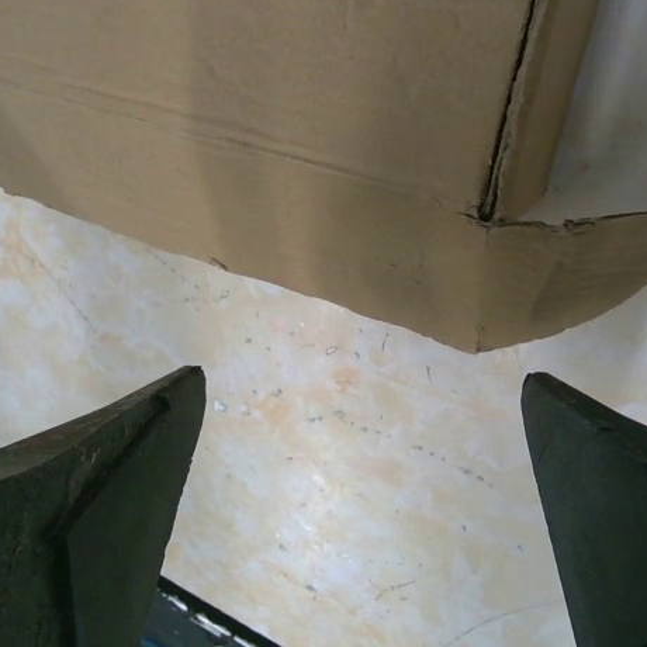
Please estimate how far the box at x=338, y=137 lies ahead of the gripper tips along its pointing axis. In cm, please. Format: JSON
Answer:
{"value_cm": 4.1}
